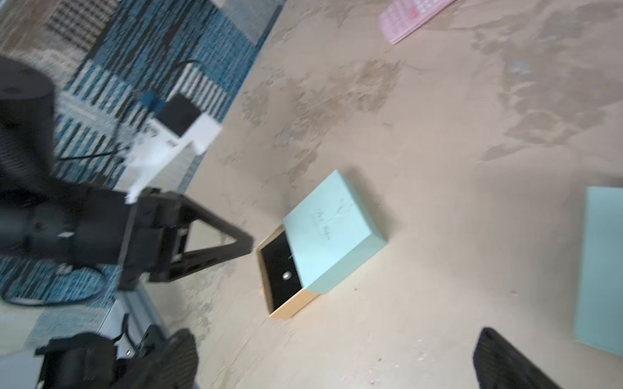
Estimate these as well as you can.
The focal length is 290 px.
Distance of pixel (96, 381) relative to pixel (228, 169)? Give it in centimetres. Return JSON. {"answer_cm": 34.4}
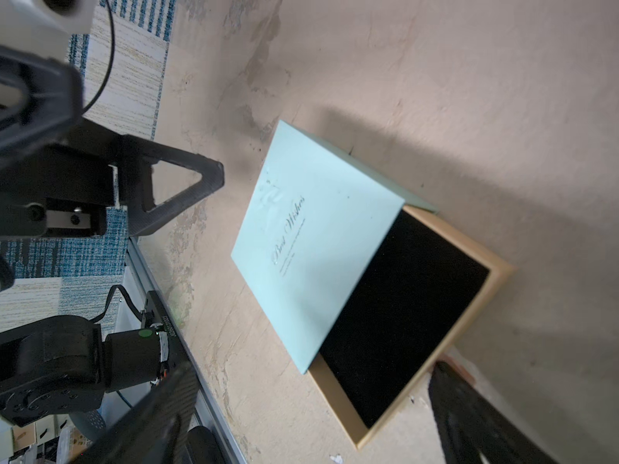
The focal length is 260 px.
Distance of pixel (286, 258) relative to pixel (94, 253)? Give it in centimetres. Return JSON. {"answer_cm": 60.2}
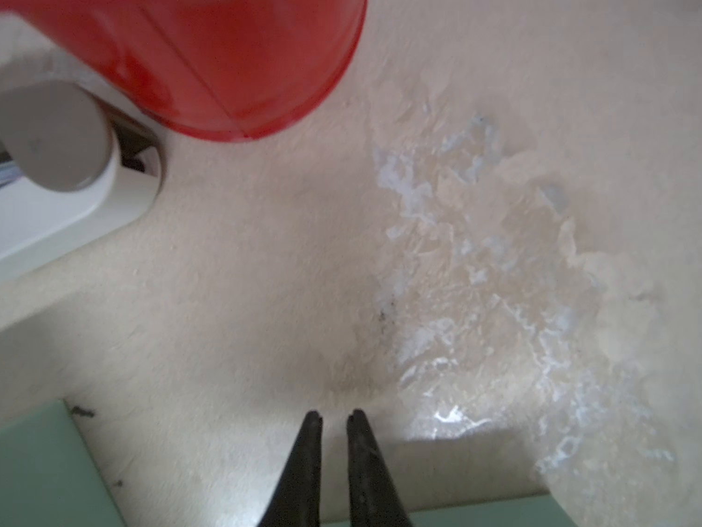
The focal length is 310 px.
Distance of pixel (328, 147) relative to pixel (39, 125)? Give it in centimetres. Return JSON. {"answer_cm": 7.9}
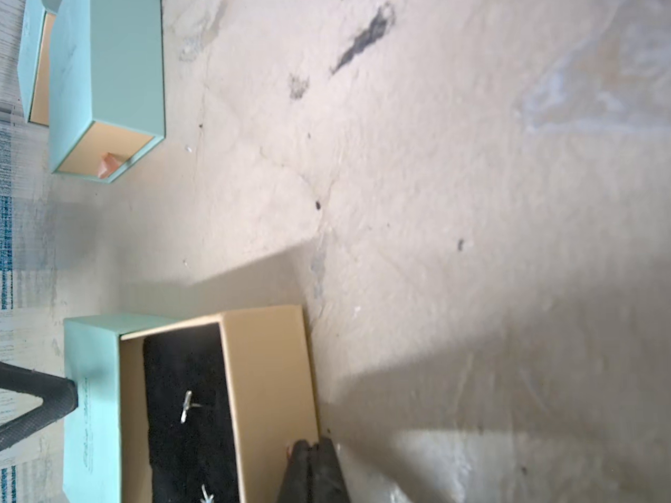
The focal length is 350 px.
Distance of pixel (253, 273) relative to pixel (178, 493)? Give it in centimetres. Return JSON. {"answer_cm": 8.6}
